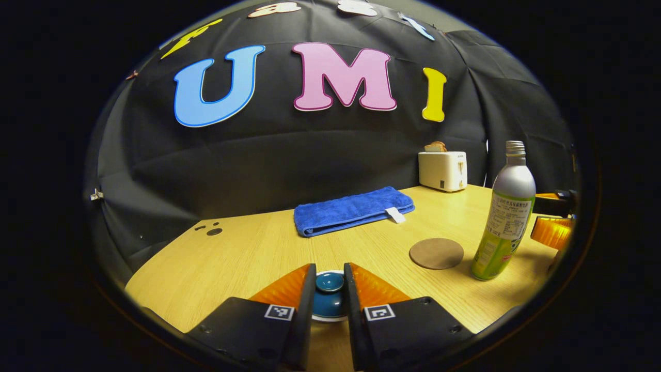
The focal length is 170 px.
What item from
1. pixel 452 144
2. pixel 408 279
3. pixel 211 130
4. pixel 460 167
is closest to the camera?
pixel 408 279

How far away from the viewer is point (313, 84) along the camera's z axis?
0.402 metres

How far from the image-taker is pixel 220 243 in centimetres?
31.0

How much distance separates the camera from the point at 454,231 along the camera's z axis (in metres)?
0.248

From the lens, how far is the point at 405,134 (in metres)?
0.532

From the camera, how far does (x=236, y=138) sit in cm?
39.9

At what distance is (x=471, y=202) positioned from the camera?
14.22 inches

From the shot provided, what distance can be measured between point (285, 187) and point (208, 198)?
0.280 metres

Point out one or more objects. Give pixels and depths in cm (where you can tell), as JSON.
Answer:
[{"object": "white toaster", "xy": [442, 171], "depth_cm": 48.7}, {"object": "wooden table", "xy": [248, 258], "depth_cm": 25.4}, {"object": "folded blue towel", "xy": [353, 211], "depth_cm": 39.3}, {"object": "bottle", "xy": [506, 216]}, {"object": "blue teacup lid", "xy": [329, 283], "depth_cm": 11.4}, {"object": "round brown coaster", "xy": [436, 253], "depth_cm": 19.5}]

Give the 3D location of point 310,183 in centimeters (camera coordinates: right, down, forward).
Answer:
(-6.2, -1.7, 50.6)

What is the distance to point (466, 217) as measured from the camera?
11.33 inches

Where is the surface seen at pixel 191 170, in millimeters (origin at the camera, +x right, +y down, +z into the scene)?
(-446, -64, 383)

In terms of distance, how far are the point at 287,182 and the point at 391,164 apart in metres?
0.365

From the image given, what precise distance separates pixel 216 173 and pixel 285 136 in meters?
0.254

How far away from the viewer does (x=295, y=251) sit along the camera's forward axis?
10.92 inches

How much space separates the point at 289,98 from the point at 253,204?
39.2 centimetres

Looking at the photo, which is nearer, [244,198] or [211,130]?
[211,130]

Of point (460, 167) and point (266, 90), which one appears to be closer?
point (266, 90)
